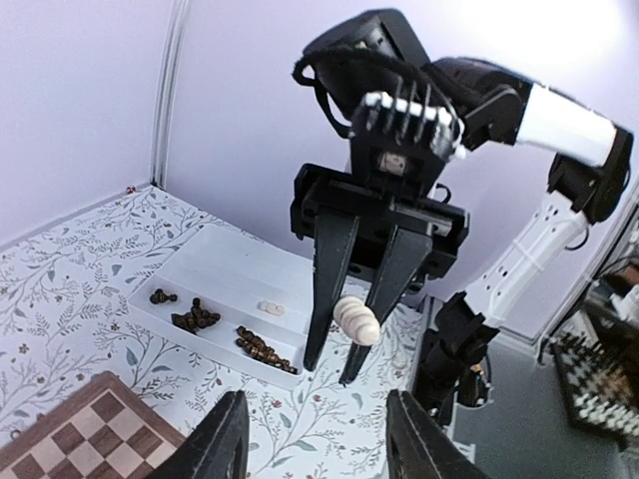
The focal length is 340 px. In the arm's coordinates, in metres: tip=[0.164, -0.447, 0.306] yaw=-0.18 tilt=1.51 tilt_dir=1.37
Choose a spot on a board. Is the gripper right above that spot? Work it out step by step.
Board: pixel (90, 434)
Spot straight below the gripper: below the picture
Offset right in the picture ~ -0.170 m
Offset up in the picture ~ 0.067 m
Picture right, in the arm's axes = (cos(yaw), sin(yaw)) = (cos(-0.18), sin(-0.18)) = (0.984, -0.179)
Picture up, in the arm's axes = (-sin(yaw), cos(yaw)) = (0.179, 0.984)
Move = offset right * picture right + offset up * picture up = -0.170 * (0.984, -0.179) + 0.067 * (0.179, 0.984) = (-0.155, 0.096) m
New position = tip + move = (0.164, -0.447) + (-0.155, 0.096) = (0.009, -0.351) m
Distance to move = sqrt((-0.155)**2 + 0.096**2) = 0.182 m
Lined up (within 0.02 m)? 0.182 >= 0.02, so no
